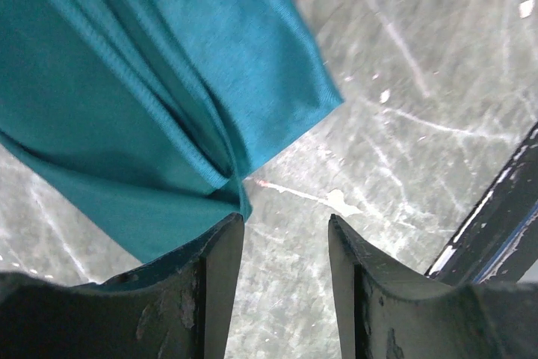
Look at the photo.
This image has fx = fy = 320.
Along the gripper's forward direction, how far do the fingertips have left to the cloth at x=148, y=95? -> About 6.1 centimetres along the axis.
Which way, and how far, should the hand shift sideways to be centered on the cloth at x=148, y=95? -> 7.4 centimetres to the left or so.
